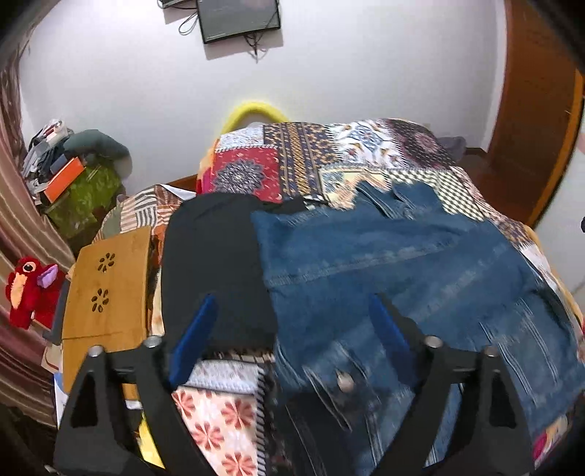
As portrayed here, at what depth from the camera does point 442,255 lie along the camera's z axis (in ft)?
1.006

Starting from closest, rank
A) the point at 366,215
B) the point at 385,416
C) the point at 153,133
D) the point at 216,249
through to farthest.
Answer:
the point at 385,416, the point at 216,249, the point at 366,215, the point at 153,133

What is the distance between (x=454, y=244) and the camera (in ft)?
1.039

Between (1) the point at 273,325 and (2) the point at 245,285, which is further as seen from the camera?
(2) the point at 245,285

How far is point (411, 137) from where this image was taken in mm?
597

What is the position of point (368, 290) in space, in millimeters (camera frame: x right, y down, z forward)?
(87, 64, 249)

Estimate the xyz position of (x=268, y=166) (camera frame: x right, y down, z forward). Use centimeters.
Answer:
(-5.7, -15.8, 49.4)

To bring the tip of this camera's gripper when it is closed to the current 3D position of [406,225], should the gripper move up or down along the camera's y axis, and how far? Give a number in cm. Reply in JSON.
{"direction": "up", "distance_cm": 5.1}

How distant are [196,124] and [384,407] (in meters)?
1.450

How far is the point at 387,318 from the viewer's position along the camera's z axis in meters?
0.088

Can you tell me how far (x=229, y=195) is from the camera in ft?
1.213

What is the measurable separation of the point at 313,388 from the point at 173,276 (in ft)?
0.725

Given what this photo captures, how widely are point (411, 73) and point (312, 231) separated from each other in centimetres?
151.0

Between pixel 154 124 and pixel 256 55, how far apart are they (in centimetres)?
72.2

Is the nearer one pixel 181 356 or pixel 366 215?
pixel 181 356

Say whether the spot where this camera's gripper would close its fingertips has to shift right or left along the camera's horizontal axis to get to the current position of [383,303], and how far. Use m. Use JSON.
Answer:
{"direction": "right", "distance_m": 0.043}

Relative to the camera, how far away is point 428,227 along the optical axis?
0.336 meters

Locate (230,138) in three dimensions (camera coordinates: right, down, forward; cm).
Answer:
(-17.2, -26.2, 55.2)

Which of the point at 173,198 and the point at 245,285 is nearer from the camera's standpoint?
the point at 245,285

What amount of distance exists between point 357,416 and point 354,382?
1.79 inches

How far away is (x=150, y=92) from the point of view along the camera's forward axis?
0.894m

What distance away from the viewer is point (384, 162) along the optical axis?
1.765 ft

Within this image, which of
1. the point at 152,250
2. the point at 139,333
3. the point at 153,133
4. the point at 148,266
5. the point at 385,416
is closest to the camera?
the point at 385,416

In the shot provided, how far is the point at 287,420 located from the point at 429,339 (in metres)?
0.204

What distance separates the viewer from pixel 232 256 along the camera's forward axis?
27.9 centimetres

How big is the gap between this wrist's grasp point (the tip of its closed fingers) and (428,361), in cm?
8.6

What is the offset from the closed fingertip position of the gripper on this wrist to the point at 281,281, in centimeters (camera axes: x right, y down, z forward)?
(-1.3, 1.3, 10.1)
